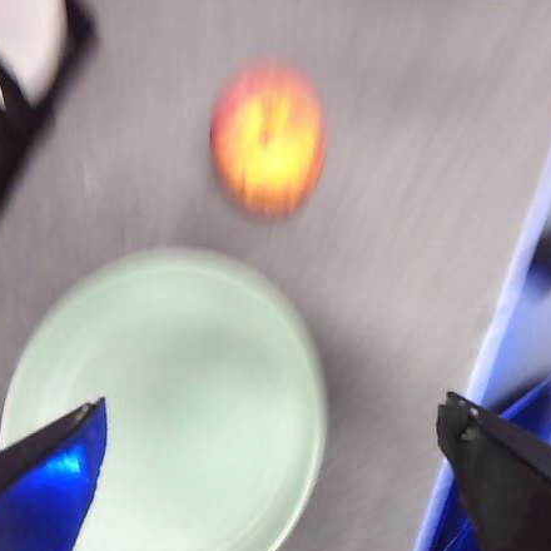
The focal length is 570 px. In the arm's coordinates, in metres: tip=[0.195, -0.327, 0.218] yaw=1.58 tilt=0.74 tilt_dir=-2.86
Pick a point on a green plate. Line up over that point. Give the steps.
Green plate: pixel (198, 355)
Spot straight below the gripper: (368, 468)
Error right in the image: about -0.102 m
Error up in the image: about 0.072 m
Image right, in the arm's axes = (cos(yaw), sin(yaw)) = (cos(1.58), sin(1.58)) = (-0.009, 1.000)
Image up, in the arm's axes = (-sin(yaw), cos(yaw)) = (-1.000, -0.009)
Move = error right * image right + error up * image up = -0.102 * (-0.009, 1.000) + 0.072 * (-1.000, -0.009) = (-0.071, -0.103) m
Goal = tip + move = (0.195, -0.327) + (-0.071, -0.103) = (0.124, -0.430) m
Length of the move = sqrt((-0.071)^2 + (-0.103)^2) = 0.125 m
Lined up to begin with (within 0.02 m)? 0.125 >= 0.02, so no
